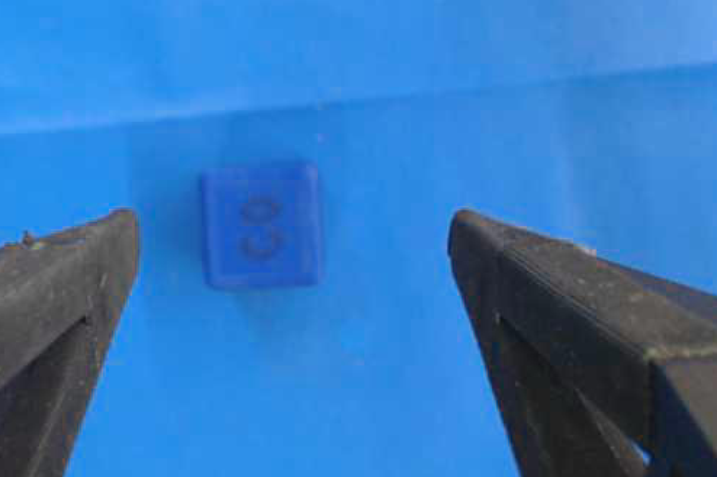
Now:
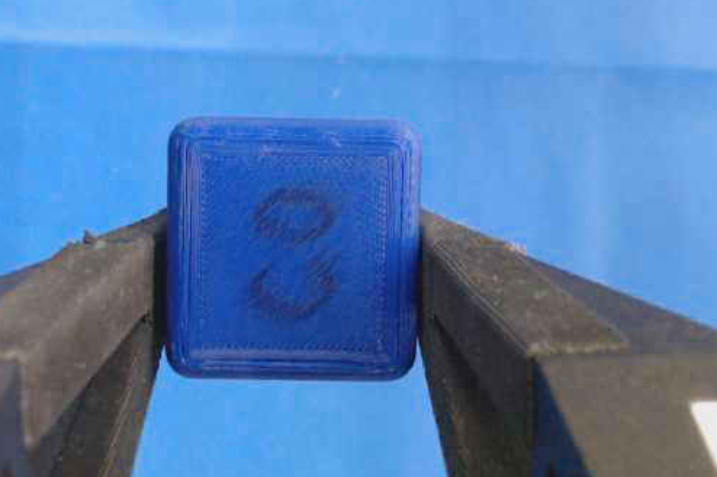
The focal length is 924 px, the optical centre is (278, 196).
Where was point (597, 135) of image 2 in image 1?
[571, 146]
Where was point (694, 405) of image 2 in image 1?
moved
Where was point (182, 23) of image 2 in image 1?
[173, 94]
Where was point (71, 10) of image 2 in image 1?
[71, 95]
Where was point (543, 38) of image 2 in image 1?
[511, 61]
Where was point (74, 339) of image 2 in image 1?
on the gripper
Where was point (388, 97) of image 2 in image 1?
[371, 137]
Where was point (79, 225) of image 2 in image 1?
hidden
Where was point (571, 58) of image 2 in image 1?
[539, 77]
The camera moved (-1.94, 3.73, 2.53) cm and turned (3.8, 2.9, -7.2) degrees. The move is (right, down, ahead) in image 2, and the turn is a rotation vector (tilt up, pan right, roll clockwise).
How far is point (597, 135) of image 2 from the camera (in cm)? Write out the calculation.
Same point in image 1: (571, 146)
Lens distortion: small
With the camera's turn undone = (571, 146) rotated by (-3.8, -2.9, 7.2) degrees = (520, 241)
Parallax in y = 241 - 135 = 106 px
Pixels from centre = 241 - 196 = 45 px
Depth = (focal length * move down - pixels from centre * move ahead) / parallax = (924 * 3.73 - 45 * 2.53) / 106 = (3446.52 - 113.85) / 106 = 3332.67 / 106 = 31.4 cm
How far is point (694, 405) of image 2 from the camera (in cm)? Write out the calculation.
Same point in image 1: it moved, so can't triangulate
Depth by eye ≈ 8.8 cm
